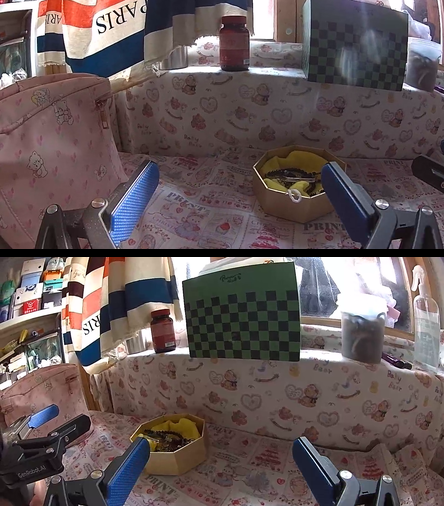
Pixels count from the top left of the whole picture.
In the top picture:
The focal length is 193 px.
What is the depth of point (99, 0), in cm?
25.9
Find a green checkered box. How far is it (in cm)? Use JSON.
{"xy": [355, 44], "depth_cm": 23.7}
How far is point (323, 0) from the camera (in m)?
0.23
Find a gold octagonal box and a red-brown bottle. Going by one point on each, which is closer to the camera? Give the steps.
Gold octagonal box: at (298, 205), depth ≈ 18.1 cm
Red-brown bottle: at (234, 43), depth ≈ 32.9 cm
Comparison: 18.1 < 32.9
Answer: gold octagonal box
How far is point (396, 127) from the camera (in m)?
0.28
